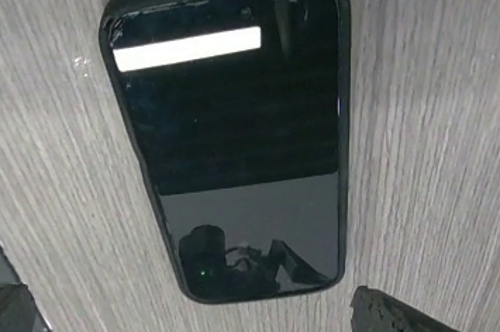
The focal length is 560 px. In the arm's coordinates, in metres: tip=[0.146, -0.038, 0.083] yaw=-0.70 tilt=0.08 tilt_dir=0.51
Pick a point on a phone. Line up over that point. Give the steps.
Phone: pixel (227, 62)
Going straight down, the gripper lands at: (185, 148)
Error right in the picture ~ 0.014 m
Error up in the picture ~ 0.034 m
Picture right, in the arm's axes = (cos(yaw), sin(yaw)) = (cos(-0.70), sin(-0.70)) = (0.765, -0.644)
Picture up, in the arm's axes = (-sin(yaw), cos(yaw)) = (0.644, 0.765)
Move = error right * picture right + error up * picture up = 0.014 * (0.765, -0.644) + 0.034 * (0.644, 0.765) = (0.033, 0.017) m
New position = tip + move = (0.146, -0.038) + (0.033, 0.017) = (0.179, -0.021) m
Distance to move = sqrt(0.033**2 + 0.017**2) = 0.037 m
Lined up already (within 0.02 m)? 0.037 >= 0.02, so no
